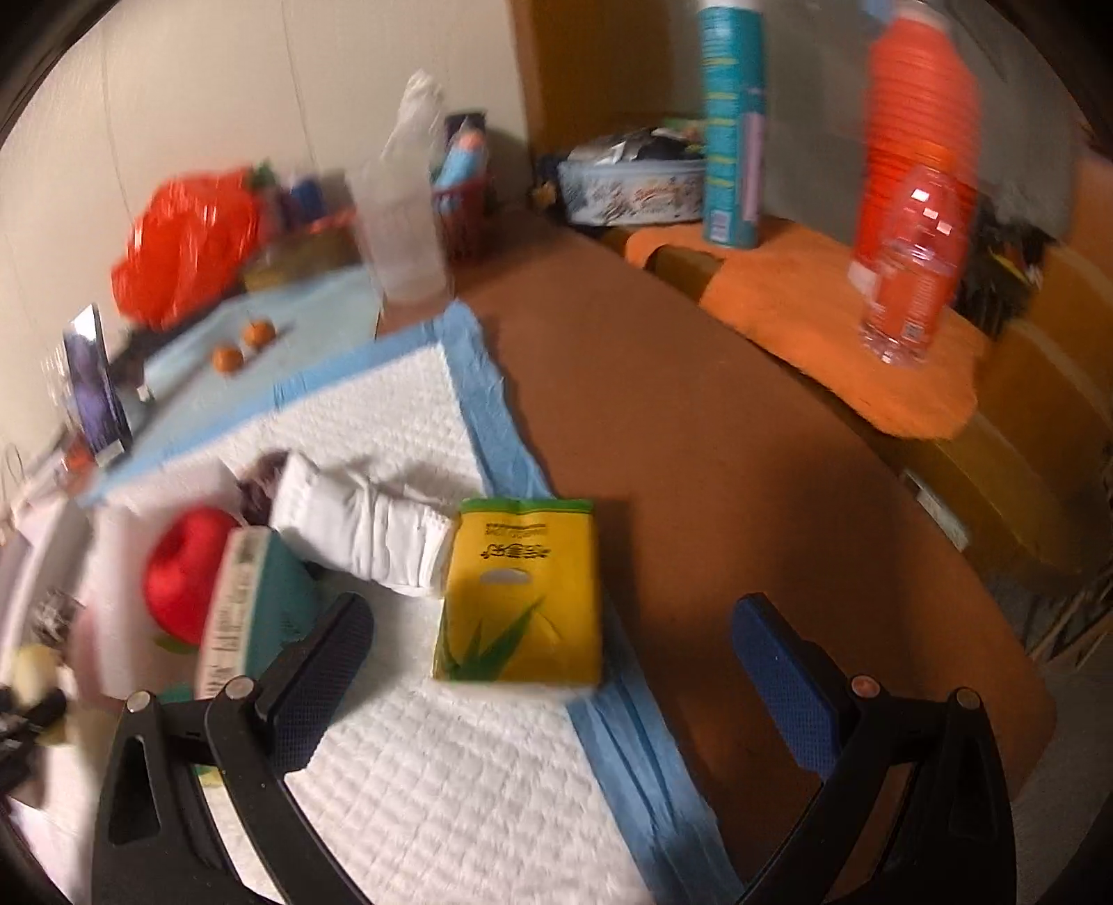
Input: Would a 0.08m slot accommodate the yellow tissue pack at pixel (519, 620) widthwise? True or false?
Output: True
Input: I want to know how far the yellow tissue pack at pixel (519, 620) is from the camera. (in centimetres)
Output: 13.2cm
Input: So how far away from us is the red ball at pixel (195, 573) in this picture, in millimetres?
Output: 130mm
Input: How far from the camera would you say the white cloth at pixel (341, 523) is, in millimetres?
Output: 151mm
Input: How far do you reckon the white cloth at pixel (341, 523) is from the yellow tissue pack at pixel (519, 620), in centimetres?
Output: 7.8cm
